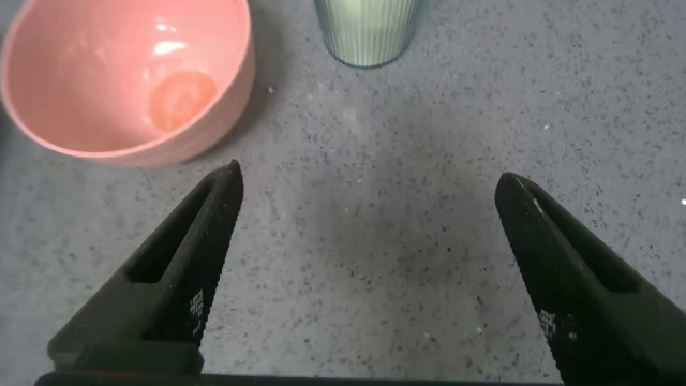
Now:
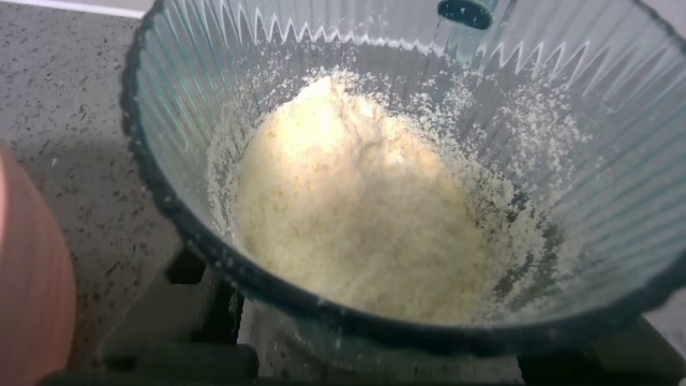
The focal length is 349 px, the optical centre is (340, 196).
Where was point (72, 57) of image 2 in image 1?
out of view
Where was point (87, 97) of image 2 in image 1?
out of view
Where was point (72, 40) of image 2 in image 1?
out of view
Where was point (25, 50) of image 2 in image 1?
out of view
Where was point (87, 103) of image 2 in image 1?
out of view
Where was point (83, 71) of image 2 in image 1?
out of view
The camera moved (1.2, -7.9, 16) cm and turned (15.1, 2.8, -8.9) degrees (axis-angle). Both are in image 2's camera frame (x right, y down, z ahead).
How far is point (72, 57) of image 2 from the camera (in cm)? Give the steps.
In image 1: out of view, so can't triangulate
Estimated depth ~ 19.9 cm
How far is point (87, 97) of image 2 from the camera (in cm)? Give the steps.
In image 1: out of view, so can't triangulate
Estimated depth ~ 18.3 cm
